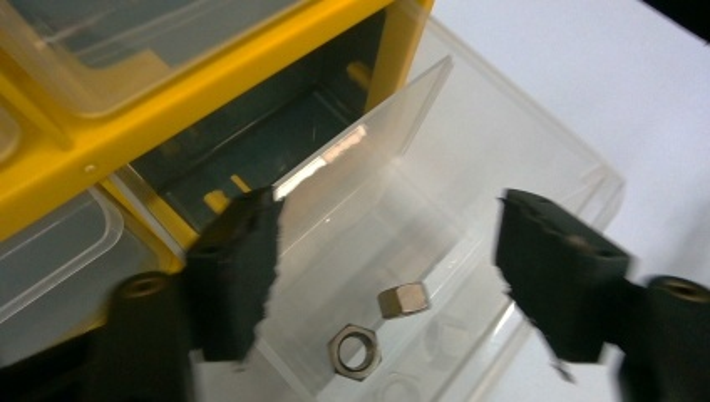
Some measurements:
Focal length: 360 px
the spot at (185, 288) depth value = 6.8 centimetres
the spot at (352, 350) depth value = 18.1 centimetres
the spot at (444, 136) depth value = 16.8 centimetres
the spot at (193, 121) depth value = 9.9 centimetres
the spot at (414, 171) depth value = 20.3 centimetres
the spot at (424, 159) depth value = 19.0 centimetres
